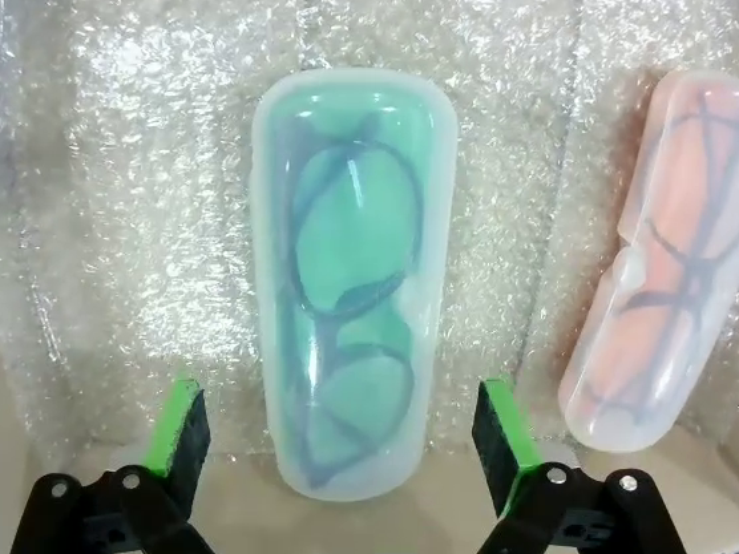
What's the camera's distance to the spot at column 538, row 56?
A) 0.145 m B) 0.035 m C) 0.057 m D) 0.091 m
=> A)
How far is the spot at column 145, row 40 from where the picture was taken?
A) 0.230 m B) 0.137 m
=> B)
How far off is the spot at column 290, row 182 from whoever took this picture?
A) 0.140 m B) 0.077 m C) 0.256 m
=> A)
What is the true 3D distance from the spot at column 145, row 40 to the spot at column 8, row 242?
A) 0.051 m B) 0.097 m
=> B)
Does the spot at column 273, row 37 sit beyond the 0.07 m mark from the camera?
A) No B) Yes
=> B)
